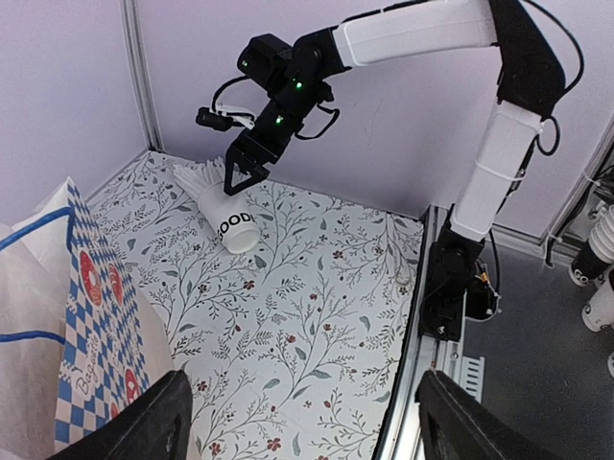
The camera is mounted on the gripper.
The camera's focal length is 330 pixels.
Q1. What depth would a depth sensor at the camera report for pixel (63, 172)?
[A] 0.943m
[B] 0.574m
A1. [B] 0.574m

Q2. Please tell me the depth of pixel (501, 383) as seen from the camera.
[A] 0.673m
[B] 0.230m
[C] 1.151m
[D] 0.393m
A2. [D] 0.393m

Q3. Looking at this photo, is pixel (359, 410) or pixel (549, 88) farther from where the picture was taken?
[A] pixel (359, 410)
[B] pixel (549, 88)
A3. [A] pixel (359, 410)

